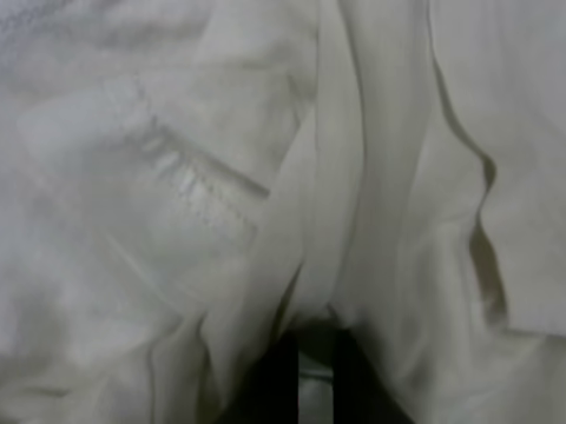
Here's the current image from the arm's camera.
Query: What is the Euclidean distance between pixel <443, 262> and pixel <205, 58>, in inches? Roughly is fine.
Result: roughly 3 in
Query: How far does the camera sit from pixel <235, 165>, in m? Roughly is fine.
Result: roughly 0.09 m
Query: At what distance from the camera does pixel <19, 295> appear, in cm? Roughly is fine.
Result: roughly 9 cm
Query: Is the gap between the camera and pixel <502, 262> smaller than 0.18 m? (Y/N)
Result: Y
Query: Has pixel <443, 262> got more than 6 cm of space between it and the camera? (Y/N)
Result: Y
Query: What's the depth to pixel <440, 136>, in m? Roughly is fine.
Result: roughly 0.10 m
